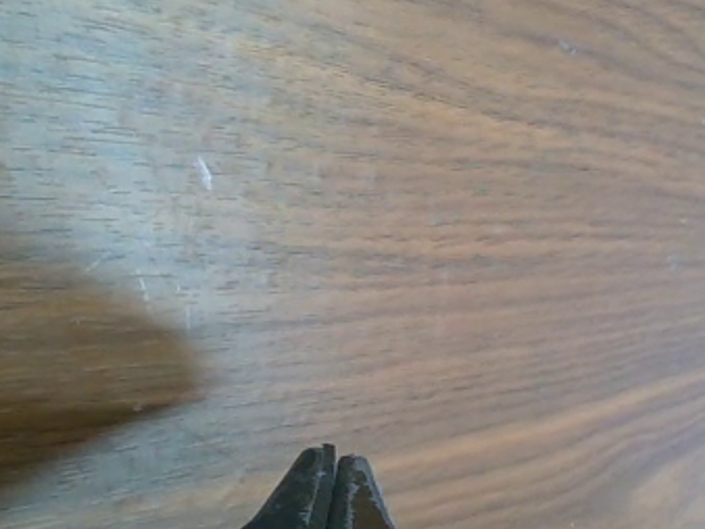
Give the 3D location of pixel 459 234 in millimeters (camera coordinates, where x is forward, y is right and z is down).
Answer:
(196, 26, -7)

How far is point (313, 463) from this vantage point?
0.441ft

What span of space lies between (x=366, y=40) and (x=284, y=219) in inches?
1.53

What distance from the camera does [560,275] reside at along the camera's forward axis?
0.23 m

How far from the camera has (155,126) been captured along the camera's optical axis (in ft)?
0.47

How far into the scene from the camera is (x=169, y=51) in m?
0.14

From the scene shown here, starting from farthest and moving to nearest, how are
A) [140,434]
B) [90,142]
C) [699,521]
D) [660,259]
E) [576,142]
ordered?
1. [699,521]
2. [660,259]
3. [576,142]
4. [140,434]
5. [90,142]

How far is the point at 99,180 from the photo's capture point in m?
0.14

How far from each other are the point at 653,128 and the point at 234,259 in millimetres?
138

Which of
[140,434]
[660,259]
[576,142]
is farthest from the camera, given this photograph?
[660,259]

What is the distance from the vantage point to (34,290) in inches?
5.37

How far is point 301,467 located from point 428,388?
7.9 cm

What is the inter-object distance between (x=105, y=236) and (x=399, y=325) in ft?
0.25

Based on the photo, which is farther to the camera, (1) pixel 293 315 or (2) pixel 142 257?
(1) pixel 293 315

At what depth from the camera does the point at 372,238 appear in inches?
7.06

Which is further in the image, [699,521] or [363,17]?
[699,521]

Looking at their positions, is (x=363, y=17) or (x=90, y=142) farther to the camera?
(x=363, y=17)

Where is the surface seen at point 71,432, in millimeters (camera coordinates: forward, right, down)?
(147, -51, 31)

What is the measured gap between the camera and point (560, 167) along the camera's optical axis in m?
0.21

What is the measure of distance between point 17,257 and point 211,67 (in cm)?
4.6

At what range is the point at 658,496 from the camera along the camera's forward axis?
12.10 inches

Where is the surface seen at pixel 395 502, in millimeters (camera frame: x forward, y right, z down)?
(209, 11, 63)
